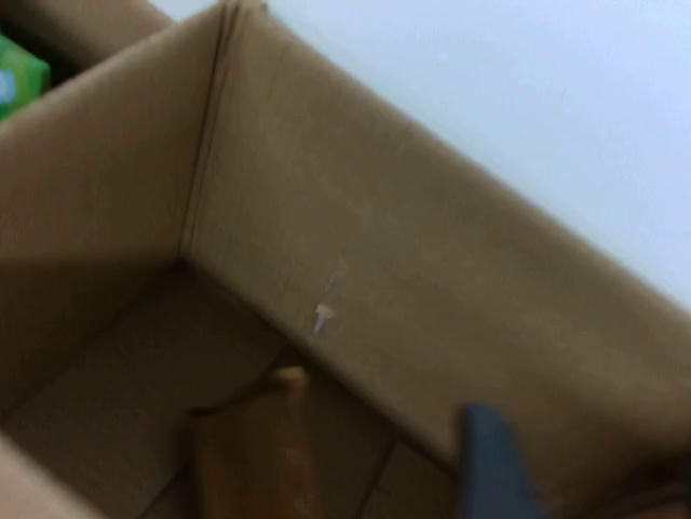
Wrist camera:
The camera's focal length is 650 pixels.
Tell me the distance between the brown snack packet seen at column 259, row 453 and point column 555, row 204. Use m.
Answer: 0.202 metres
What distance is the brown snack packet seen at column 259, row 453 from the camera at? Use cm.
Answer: 35.4 centimetres
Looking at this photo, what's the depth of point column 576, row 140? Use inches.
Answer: 9.3 inches
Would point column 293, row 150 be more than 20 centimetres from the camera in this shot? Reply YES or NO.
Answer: YES
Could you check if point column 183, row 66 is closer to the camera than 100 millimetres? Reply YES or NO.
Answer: NO
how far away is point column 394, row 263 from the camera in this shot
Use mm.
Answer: 288 millimetres
